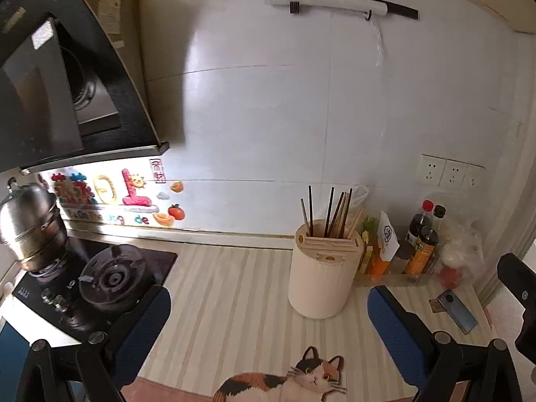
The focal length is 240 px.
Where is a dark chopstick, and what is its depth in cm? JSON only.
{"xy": [331, 186], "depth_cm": 58.2}
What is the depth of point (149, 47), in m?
0.431
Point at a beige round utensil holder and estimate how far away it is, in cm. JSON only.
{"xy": [325, 264], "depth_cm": 39.6}
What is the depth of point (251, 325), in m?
0.511
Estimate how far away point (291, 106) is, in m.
0.483
